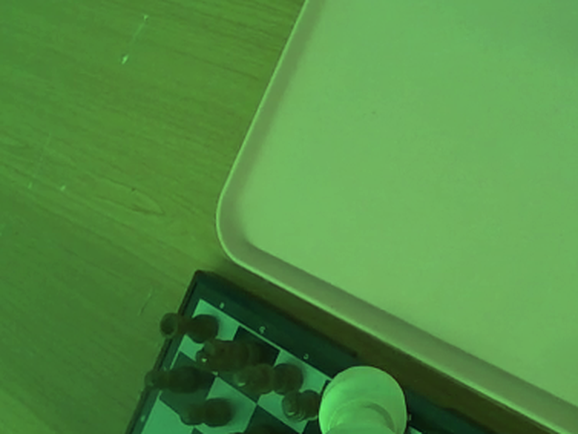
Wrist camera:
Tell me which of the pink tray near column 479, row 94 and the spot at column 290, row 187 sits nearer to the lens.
the pink tray near column 479, row 94
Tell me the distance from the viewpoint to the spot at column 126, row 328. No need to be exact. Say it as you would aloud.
forty centimetres
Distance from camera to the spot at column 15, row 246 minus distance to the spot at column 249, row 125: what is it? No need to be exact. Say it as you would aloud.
ten centimetres
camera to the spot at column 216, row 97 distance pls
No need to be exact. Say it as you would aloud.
forty-one centimetres
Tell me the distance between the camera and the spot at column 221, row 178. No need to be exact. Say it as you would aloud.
thirty-nine centimetres
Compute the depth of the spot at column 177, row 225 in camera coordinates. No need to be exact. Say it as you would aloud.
forty centimetres
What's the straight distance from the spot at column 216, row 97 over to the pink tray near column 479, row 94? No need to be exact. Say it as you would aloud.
eighteen centimetres
